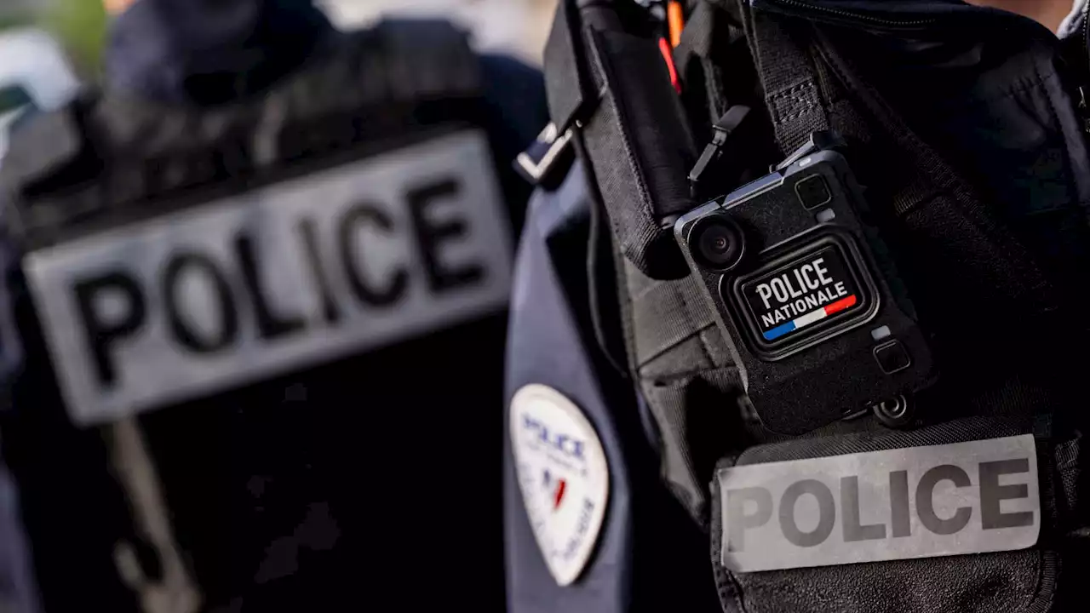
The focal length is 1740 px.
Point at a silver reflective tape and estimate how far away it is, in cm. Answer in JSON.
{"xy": [276, 279], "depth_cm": 102.4}
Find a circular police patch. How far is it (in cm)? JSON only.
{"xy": [559, 478], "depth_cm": 77.8}
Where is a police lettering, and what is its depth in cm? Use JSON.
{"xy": [248, 288], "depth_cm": 102.5}
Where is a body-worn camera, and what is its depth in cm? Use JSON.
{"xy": [808, 295], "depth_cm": 59.9}
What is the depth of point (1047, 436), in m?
0.603
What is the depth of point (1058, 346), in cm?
60.9
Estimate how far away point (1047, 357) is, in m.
0.610
